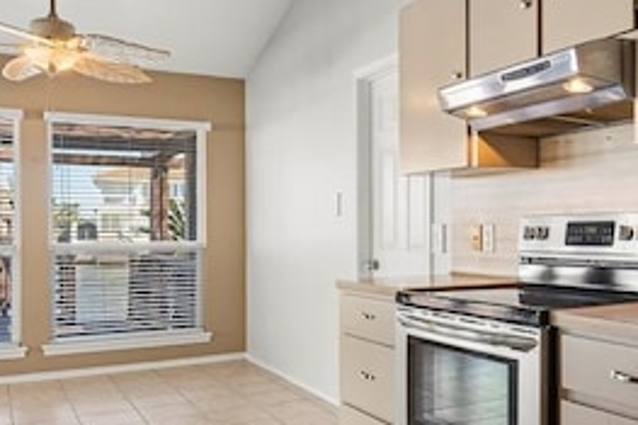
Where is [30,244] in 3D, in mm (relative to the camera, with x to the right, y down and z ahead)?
(-2208, 251, 5885)

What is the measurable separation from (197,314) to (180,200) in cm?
101

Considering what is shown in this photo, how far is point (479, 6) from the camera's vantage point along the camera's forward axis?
106 inches

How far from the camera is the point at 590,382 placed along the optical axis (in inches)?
69.5

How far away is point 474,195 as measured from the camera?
10.8 feet

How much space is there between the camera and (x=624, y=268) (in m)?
2.34

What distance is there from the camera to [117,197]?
6221 mm

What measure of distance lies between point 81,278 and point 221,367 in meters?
1.35

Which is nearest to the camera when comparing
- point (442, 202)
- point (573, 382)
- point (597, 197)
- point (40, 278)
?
point (573, 382)

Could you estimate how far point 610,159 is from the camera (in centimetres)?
252

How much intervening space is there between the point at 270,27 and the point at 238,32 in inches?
10.0

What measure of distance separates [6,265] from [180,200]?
143cm

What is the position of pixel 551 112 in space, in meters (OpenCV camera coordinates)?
(0.78, -0.33, 2.31)

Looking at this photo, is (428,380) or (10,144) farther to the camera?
(10,144)

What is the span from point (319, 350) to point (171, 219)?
7.07ft

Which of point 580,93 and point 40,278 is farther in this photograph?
point 40,278

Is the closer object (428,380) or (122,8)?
(428,380)

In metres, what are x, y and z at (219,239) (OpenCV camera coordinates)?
(-0.84, 0.24, 6.39)

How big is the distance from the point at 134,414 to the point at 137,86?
2786 millimetres

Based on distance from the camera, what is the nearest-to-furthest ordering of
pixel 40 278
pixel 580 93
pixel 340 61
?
1. pixel 580 93
2. pixel 340 61
3. pixel 40 278

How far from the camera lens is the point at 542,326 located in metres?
1.90

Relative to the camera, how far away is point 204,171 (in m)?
6.38

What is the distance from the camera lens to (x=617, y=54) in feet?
6.71
